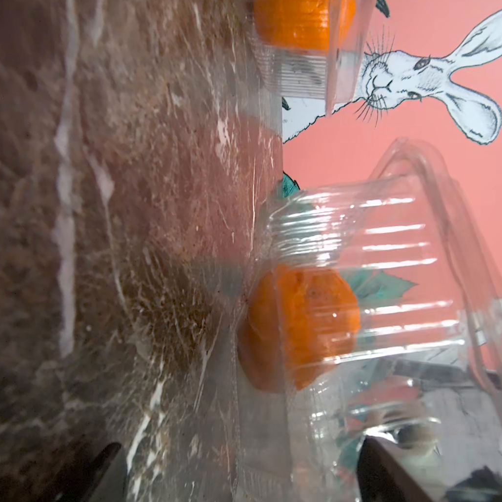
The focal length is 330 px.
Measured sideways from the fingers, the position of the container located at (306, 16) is 5 centimetres right.
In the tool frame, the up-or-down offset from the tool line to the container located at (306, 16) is 13 centimetres up.
